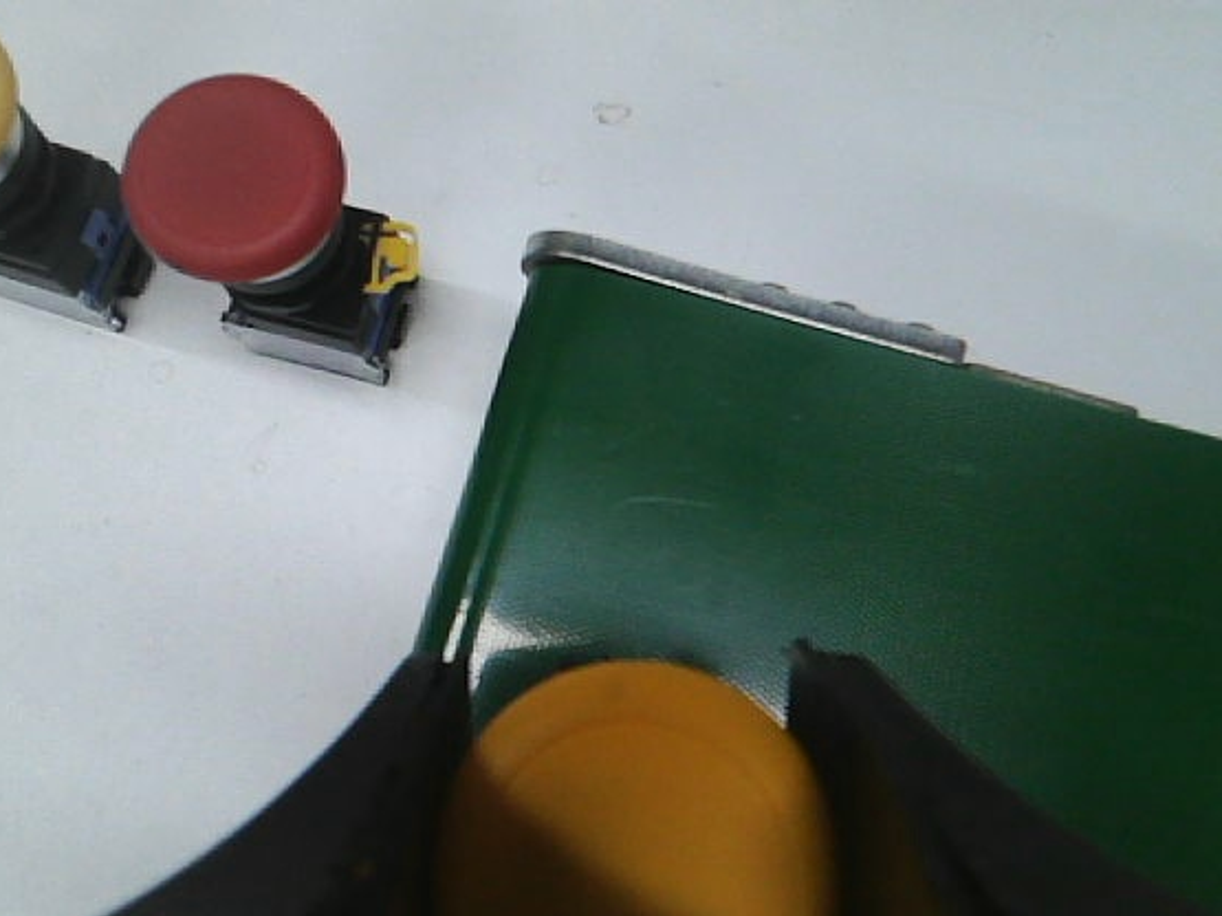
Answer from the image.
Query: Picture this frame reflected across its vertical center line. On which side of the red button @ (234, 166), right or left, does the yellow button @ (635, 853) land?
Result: left
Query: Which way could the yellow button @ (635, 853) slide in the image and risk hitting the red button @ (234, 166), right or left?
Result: left
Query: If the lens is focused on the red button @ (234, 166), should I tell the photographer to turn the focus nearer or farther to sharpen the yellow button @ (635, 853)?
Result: nearer
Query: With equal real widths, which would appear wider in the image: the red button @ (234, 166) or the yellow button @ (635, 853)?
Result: the yellow button
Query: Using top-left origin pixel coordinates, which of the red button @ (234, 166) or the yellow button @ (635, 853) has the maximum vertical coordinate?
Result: the yellow button
